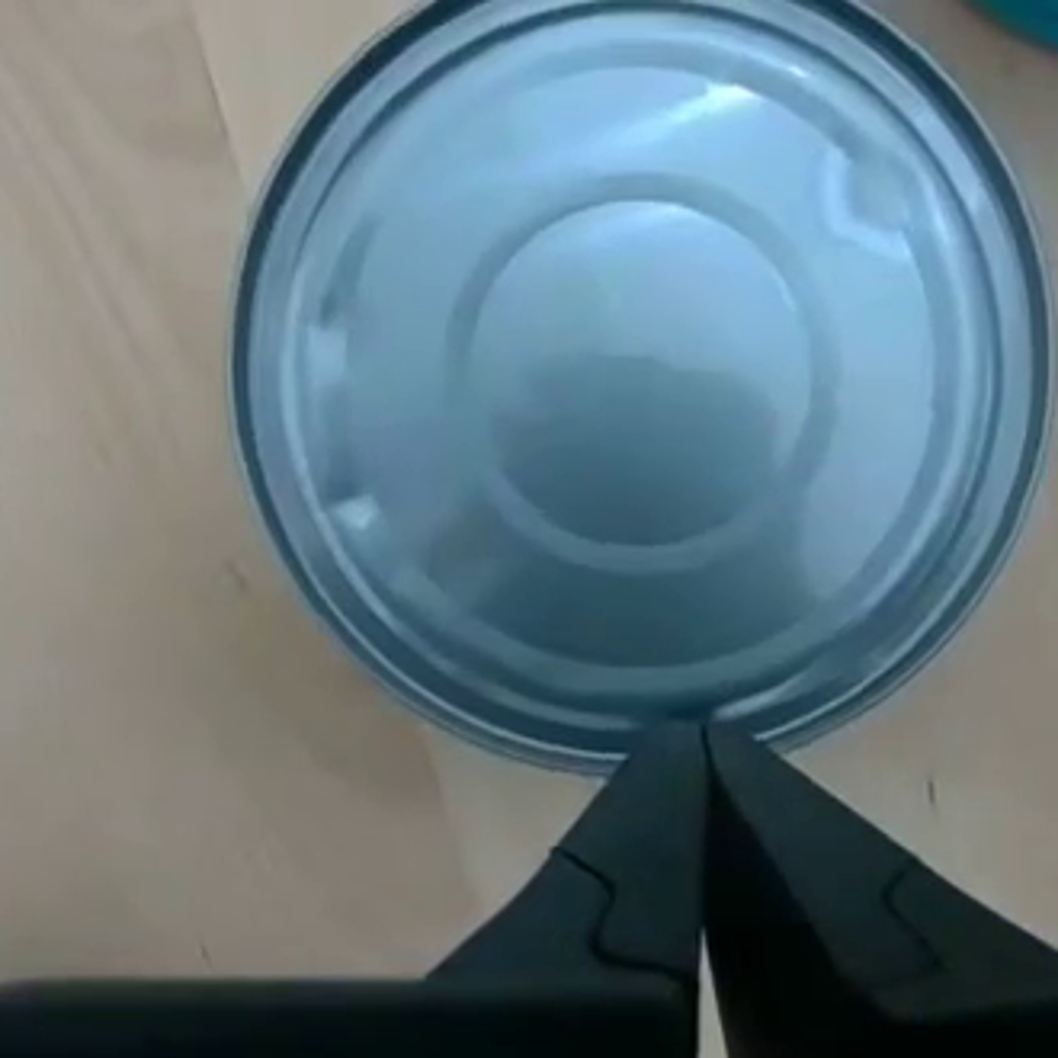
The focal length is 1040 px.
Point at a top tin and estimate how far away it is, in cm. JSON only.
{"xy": [646, 290], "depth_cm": 11.4}
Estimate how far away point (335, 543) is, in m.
0.113
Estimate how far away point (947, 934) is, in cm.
6.4
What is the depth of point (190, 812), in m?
0.149
